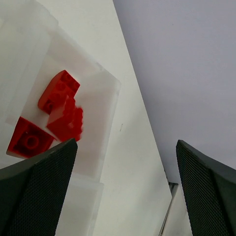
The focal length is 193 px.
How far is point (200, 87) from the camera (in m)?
0.440
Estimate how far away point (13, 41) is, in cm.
16.3
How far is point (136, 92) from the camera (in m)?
0.456
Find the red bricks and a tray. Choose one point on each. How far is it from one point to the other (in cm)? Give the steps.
Red bricks: at (64, 118), depth ~ 21.7 cm
Tray: at (108, 94), depth ~ 26.3 cm
Difference in the image plane ~ 5.5 cm
Depth difference = 26.3 - 21.7 = 4.6 cm
Total distance = sqrt(difference in the image plane**2 + depth difference**2) = sqrt(5.5**2 + 4.6**2) = 7.2 cm
